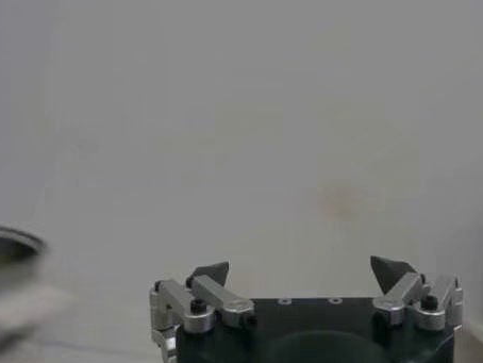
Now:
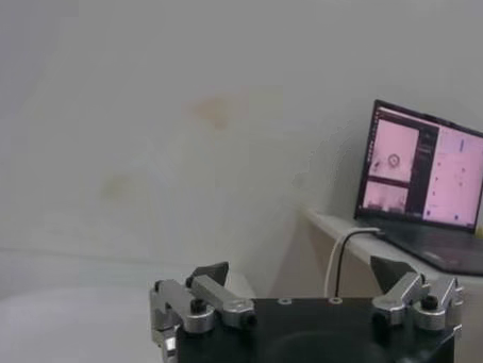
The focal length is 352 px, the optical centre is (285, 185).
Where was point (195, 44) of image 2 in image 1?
[320, 131]
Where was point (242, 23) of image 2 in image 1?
[368, 105]
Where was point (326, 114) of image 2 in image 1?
[473, 194]
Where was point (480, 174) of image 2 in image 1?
out of view
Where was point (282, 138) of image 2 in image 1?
[422, 226]
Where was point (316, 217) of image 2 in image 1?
[477, 327]
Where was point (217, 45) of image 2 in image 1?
[343, 130]
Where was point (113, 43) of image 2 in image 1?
[240, 139]
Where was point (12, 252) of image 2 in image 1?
[142, 359]
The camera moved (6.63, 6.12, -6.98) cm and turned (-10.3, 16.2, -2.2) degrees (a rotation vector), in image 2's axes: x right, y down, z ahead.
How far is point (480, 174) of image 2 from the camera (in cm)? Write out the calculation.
In image 1: out of view, so can't triangulate
Depth by eye ≈ 84.0 cm
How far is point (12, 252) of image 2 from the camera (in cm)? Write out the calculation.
In image 1: (142, 359)
Lens distortion: small
Without the rotation = (142, 359) rotated by (10.3, -16.2, 2.2) degrees = (18, 300)
Disparity in y = 300 − 252 = 48 px
Pixels from centre = 300 − 185 = 115 px
Depth = (focal length × move down − pixels from centre × move ahead) / disparity = (352 × 6.12 − 115 × (-6.98)) / 48 = (2154.24 − (-802.7)) / 48 = 2956.94 / 48 = 61.6 cm
